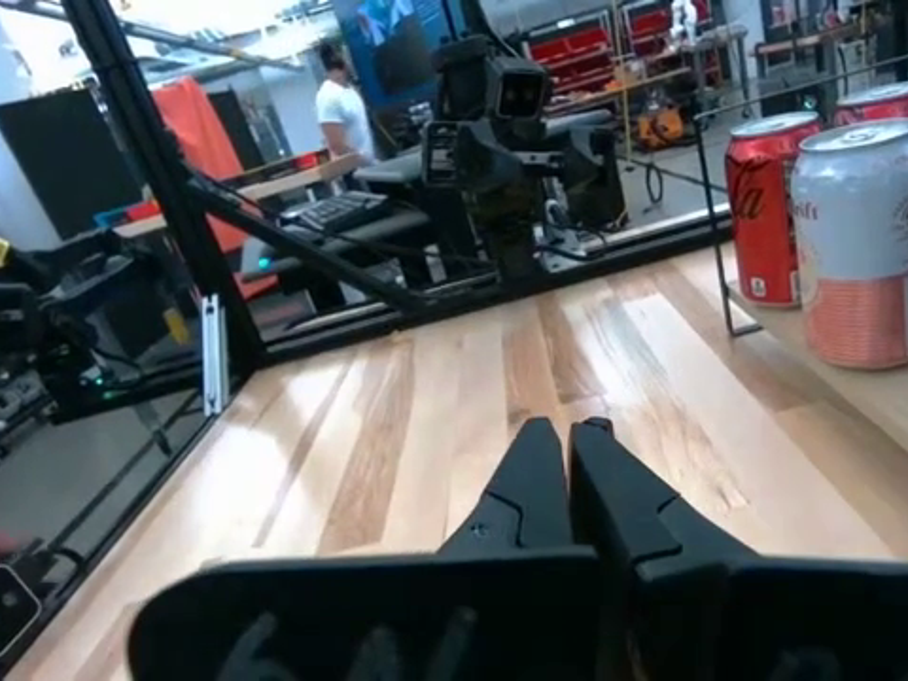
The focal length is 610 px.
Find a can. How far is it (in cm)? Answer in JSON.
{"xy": [763, 148], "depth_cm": 38.6}
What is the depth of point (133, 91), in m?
0.65
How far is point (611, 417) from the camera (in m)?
0.43
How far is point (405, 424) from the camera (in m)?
0.50
